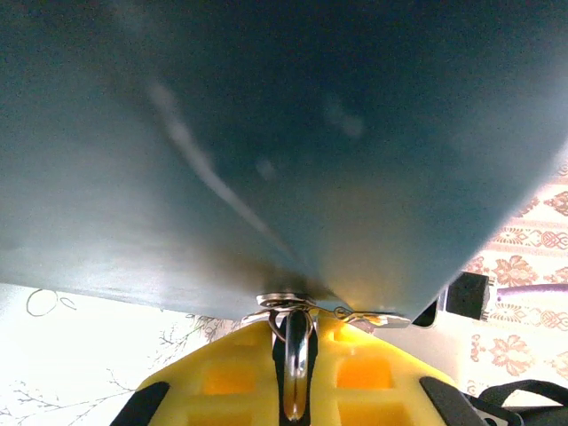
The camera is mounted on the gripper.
distance from camera to the padlock near 297,362: 7.2 cm
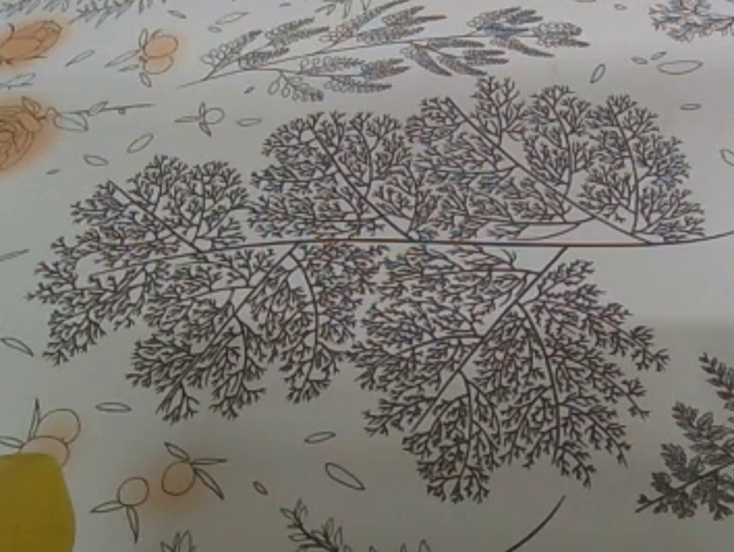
distance from camera to point 239,202: 20.3 cm
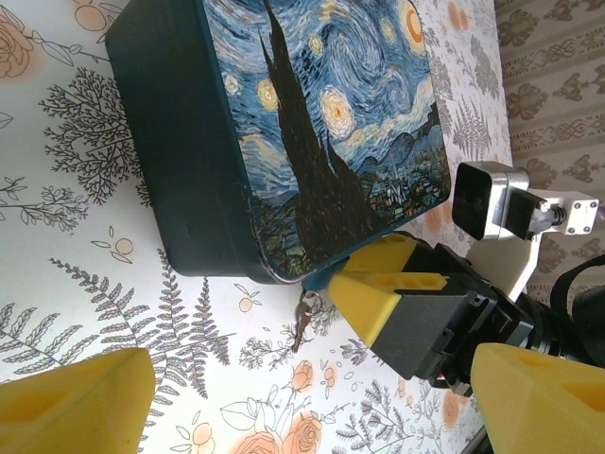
distance from camera to the table covering near 85,273: 15.1 cm
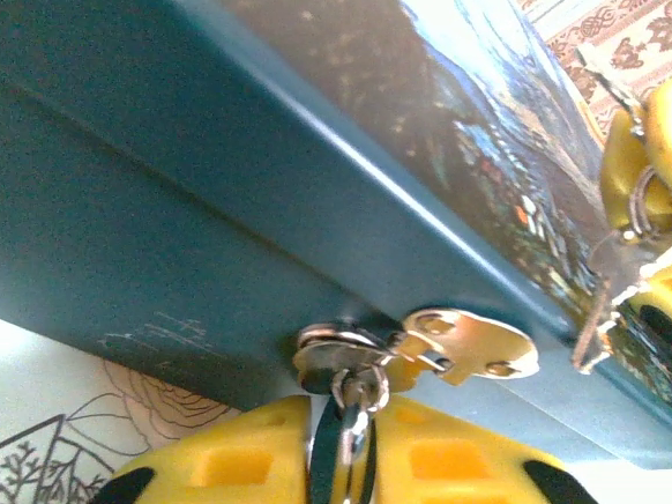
distance from camera to the silver latch near 469,345: 6.6 cm
